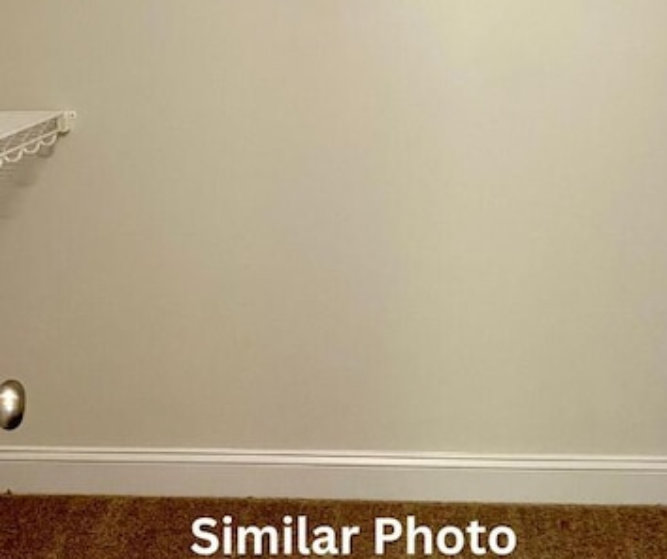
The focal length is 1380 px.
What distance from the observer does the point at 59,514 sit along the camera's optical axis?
2.92 meters

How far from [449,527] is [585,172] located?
79cm

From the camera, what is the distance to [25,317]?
299cm

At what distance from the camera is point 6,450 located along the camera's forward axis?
9.93ft

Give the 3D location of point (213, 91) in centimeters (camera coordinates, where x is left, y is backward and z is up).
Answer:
(25, -289, 40)

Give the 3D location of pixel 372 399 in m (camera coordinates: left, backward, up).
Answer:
(-0.08, -2.99, -0.26)

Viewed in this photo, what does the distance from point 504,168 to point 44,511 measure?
1205 mm

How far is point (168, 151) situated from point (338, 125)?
0.36 m

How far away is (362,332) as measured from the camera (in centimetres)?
297

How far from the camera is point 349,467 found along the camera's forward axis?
3.00 metres

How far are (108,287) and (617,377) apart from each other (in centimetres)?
111

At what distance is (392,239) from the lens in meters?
2.92

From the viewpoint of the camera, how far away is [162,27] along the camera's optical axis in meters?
2.87

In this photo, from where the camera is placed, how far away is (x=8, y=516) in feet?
9.53

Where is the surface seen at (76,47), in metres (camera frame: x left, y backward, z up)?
(0.54, -2.88, 0.49)

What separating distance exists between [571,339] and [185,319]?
32.6 inches

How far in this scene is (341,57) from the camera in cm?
287

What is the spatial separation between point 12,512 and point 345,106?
1.10 m
